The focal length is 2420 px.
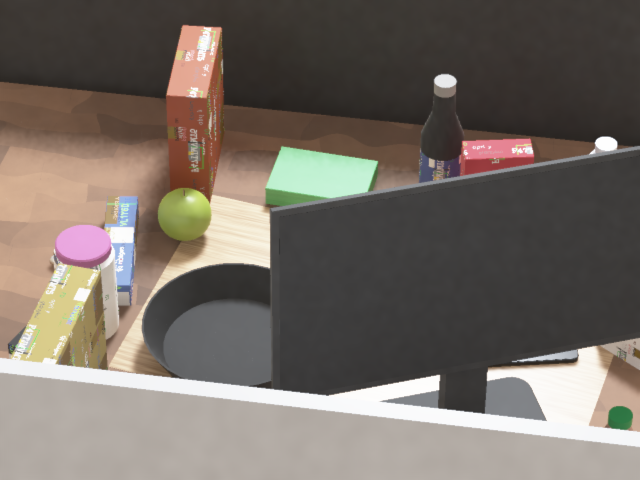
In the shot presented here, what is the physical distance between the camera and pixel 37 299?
3.29 metres

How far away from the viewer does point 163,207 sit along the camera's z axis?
3.35 meters

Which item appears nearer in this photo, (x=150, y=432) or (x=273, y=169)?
(x=150, y=432)

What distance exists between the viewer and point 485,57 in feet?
11.54

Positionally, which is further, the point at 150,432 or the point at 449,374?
the point at 449,374

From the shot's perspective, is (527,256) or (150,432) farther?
(527,256)

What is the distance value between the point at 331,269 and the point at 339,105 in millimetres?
814

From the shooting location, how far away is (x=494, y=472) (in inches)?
94.92

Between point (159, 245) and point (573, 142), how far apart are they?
0.64 m

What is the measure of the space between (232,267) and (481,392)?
42.1 centimetres

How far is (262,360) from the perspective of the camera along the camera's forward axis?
125.95 inches

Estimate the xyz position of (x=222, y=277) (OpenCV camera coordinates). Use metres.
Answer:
(-0.132, 0.051, 3.283)

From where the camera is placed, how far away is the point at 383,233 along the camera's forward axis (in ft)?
9.26

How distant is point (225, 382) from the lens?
3168 millimetres

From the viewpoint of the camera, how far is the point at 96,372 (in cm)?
242.9

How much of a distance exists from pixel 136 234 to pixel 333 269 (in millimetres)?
601

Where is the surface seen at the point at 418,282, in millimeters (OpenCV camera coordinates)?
(118, 51, 2890)

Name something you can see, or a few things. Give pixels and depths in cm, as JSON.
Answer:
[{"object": "bottle", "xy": [441, 135], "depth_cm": 331.8}]
